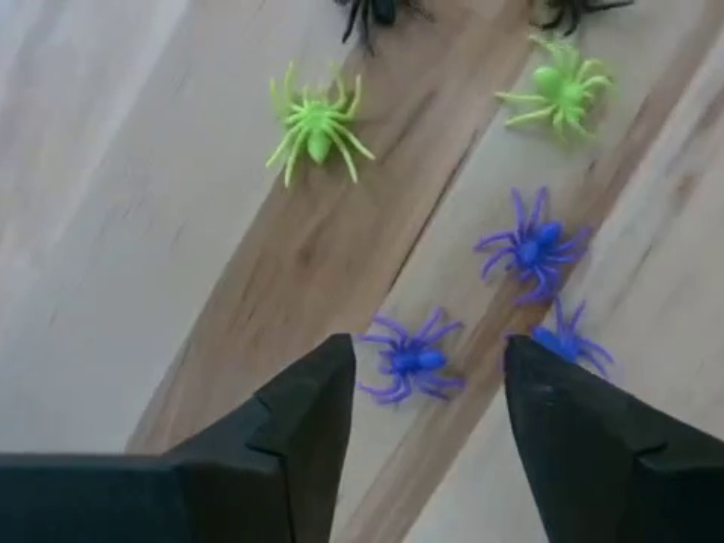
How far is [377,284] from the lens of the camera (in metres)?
0.143

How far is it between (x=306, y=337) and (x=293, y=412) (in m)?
0.076

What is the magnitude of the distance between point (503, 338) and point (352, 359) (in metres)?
0.064

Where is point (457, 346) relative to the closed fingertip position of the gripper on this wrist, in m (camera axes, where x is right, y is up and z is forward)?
(0.013, -0.002, 0.037)

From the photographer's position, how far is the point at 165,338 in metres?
0.145

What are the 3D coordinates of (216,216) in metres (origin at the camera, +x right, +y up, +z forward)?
(-0.041, 0.016, 0.141)

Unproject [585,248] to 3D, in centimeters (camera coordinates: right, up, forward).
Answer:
(6.7, 0.7, 14.2)

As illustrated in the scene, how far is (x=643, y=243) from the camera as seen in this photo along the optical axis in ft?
0.465

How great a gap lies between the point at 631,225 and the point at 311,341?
0.101 meters

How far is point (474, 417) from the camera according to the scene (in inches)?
5.82

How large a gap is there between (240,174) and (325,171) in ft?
0.078

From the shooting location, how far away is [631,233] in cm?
14.2

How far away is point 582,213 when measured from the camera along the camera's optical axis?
14.1 cm

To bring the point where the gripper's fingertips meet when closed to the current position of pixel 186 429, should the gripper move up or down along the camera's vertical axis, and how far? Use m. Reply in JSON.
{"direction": "down", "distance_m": 0.027}

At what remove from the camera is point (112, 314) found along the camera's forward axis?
0.144 metres

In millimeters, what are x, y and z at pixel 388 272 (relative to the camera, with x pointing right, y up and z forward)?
(8, 0, 143)

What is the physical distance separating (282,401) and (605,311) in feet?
0.367

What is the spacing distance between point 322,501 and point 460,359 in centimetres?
7.9

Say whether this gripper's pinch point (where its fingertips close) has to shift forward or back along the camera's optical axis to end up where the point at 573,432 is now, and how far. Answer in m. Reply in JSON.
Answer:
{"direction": "back", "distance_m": 0.035}

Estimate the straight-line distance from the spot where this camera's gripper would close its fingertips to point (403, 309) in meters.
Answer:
0.037

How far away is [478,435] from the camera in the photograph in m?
0.148

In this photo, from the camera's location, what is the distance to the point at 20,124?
13.9 cm
